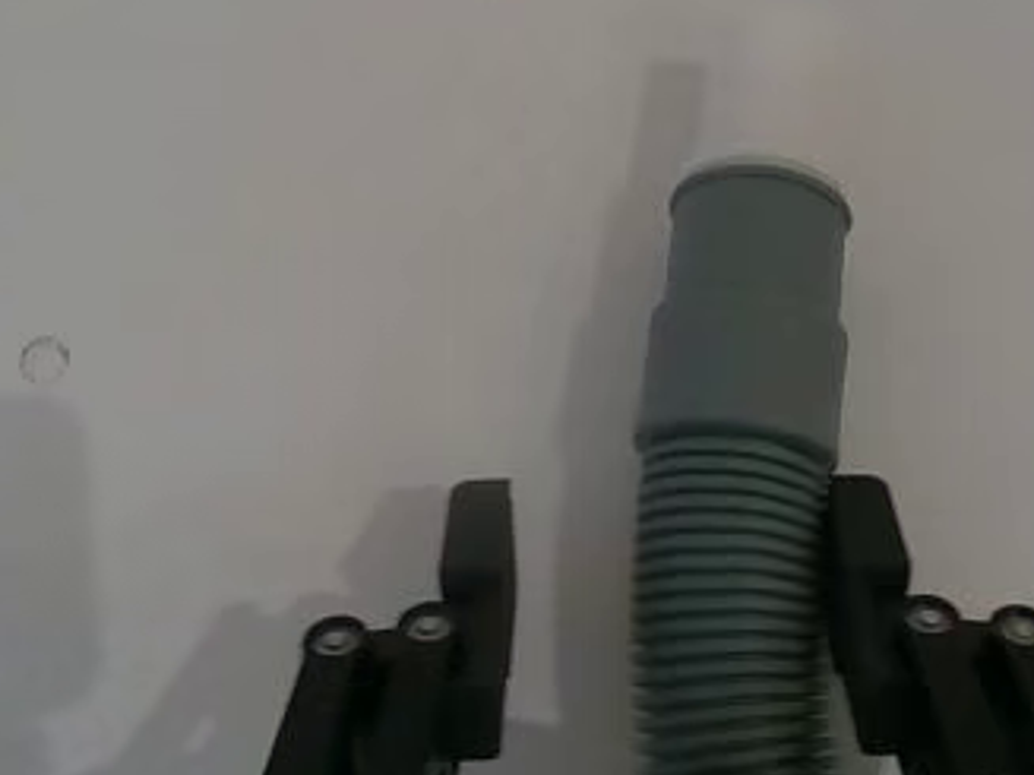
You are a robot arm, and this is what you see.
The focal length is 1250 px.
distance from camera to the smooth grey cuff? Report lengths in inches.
6.5 inches.
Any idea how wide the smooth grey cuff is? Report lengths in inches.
0.9 inches.
